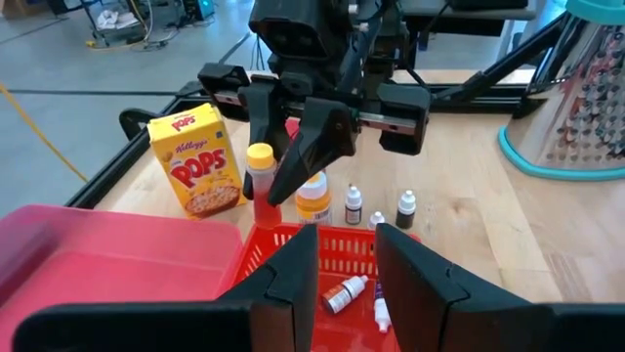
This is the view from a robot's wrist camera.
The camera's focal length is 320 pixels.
Q1. How far away does the spot at pixel 50,81 sit from the point where this was shot?
A1. roughly 3.07 meters

Q2. Looking at this photo, is the pink tray @ 106,248 farther from the camera than the spot at pixel 110,60?
A2. no

Q3. How far from the camera would you say the spot at pixel 530,219 is?
A3. roughly 0.34 meters

Q4. Which object has the greater depth, the spot at pixel 193,79 or the spot at pixel 96,60?
A4. the spot at pixel 96,60

Q5. between the spot at pixel 170,211 and the spot at pixel 214,64 which is further from camera
A5. the spot at pixel 170,211

Q6. What is the direct line distance between the spot at pixel 50,81 and the pink tray @ 106,248?
A6. roughly 3.76 meters

